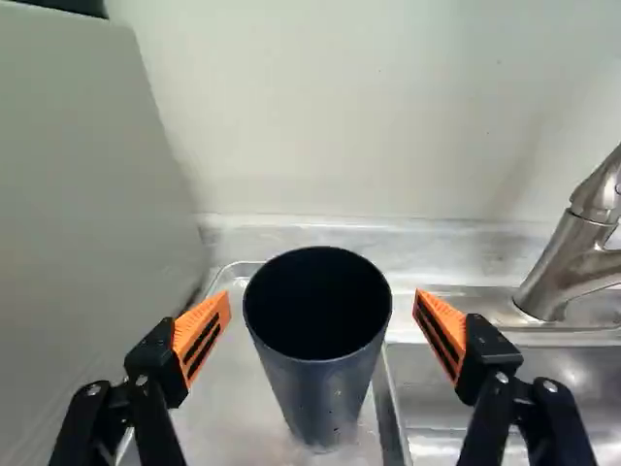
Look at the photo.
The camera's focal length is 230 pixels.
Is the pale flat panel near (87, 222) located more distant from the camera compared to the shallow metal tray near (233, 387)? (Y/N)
N
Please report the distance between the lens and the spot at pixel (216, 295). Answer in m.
0.165 m
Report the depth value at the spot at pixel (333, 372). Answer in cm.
12.1 cm
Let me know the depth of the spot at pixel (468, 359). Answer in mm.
114 mm
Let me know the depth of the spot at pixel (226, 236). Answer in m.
0.384 m
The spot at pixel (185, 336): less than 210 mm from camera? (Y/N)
Y
